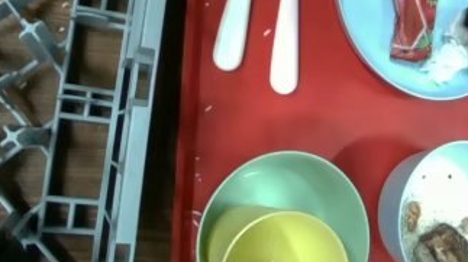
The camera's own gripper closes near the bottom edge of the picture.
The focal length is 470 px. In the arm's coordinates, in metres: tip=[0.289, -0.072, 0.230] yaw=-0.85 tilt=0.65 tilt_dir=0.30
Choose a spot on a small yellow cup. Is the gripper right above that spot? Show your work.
Small yellow cup: at (277, 256)
Going straight down, the gripper lands at: (145, 177)
Error right in the picture ≈ 0.090 m
Error up in the picture ≈ -0.054 m
Picture right, in the arm's axes = (cos(yaw), sin(yaw)) = (cos(-0.85), sin(-0.85)) = (0.660, -0.751)
Picture up, in the arm's axes = (-sin(yaw), cos(yaw)) = (0.751, 0.660)
Move = error right * picture right + error up * picture up = 0.090 * (0.660, -0.751) + (-0.054) * (0.751, 0.660) = (0.019, -0.103) m
New position = tip + move = (0.289, -0.072) + (0.019, -0.103) = (0.308, -0.175) m
Length of the move = sqrt(0.019^2 + (-0.103)^2) = 0.105 m
Lined up (within 0.02 m)? 0.105 >= 0.02, so no
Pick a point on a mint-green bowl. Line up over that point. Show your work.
Mint-green bowl: at (287, 180)
Going straight down, the gripper lands at: (145, 177)
Error right in the picture ≈ 0.101 m
Error up in the picture ≈ -0.002 m
Picture right, in the arm's axes = (cos(yaw), sin(yaw)) = (cos(-0.85), sin(-0.85)) = (0.660, -0.751)
Picture up, in the arm's axes = (-sin(yaw), cos(yaw)) = (0.751, 0.660)
Move = error right * picture right + error up * picture up = 0.101 * (0.660, -0.751) + (-0.002) * (0.751, 0.660) = (0.065, -0.077) m
New position = tip + move = (0.289, -0.072) + (0.065, -0.077) = (0.354, -0.149) m
Length of the move = sqrt(0.065^2 + (-0.077)^2) = 0.101 m
Lined up already (within 0.02 m)? 0.101 >= 0.02, so no
